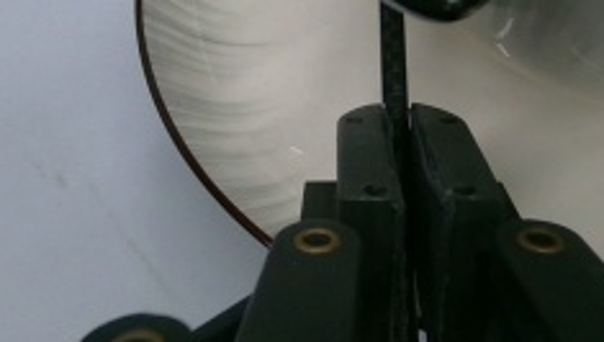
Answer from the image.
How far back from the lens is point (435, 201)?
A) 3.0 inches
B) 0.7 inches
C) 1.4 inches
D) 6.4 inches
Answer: A
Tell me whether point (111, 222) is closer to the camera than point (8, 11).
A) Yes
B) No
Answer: A
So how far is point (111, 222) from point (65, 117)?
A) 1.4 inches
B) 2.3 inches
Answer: A
